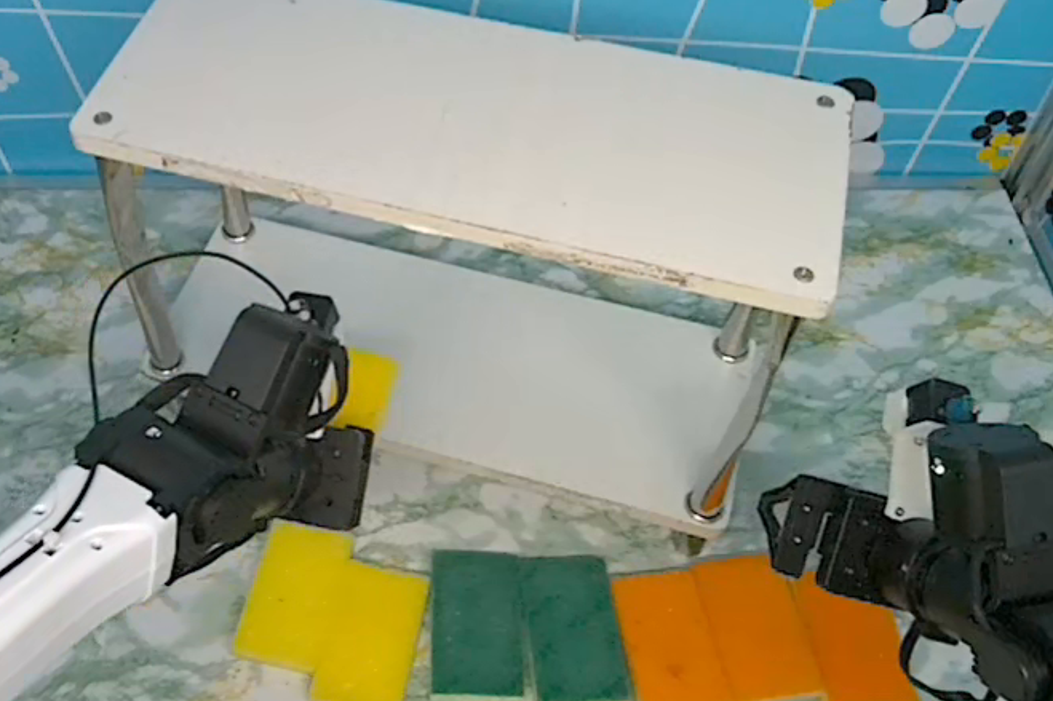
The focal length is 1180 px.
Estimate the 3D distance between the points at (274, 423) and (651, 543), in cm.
43.5
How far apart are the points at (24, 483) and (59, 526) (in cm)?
50.0
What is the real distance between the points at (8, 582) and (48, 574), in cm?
1.8
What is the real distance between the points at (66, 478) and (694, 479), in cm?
54.2
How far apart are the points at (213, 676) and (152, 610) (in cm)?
7.7
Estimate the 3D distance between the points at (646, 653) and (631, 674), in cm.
2.0
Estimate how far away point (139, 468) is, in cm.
58.6
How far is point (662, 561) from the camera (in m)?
0.964
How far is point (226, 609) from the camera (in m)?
0.941
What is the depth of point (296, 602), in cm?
92.1
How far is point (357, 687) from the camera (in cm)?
88.5
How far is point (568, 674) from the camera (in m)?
0.882
